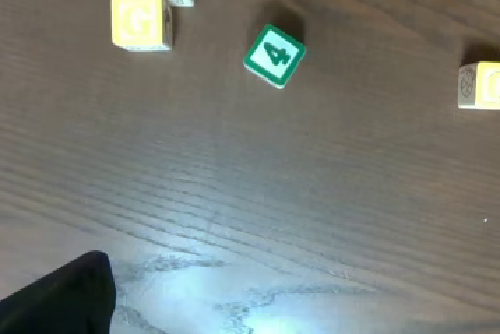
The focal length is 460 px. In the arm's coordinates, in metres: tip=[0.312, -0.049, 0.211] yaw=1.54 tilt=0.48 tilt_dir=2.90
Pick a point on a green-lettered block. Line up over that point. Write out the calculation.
Green-lettered block: at (275, 53)
Where the gripper would land: (275, 171)
Offset right in the image ≈ -0.002 m
Offset up in the image ≈ 0.076 m
Image right, in the arm's axes = (cos(yaw), sin(yaw)) = (cos(1.54), sin(1.54)) = (0.031, 1.000)
Image up, in the arm's axes = (-sin(yaw), cos(yaw)) = (-1.000, 0.031)
Move = offset right × image right + offset up × image up = -0.002 × (0.031, 1.000) + 0.076 × (-1.000, 0.031) = (-0.076, 0.000) m
Goal = tip + move = (0.312, -0.049) + (-0.076, 0.000) = (0.236, -0.049) m
Distance to move = √((-0.076)² + 0.000²) = 0.076 m
Already lined up (within 0.02 m)? 0.076 ≥ 0.02, so no
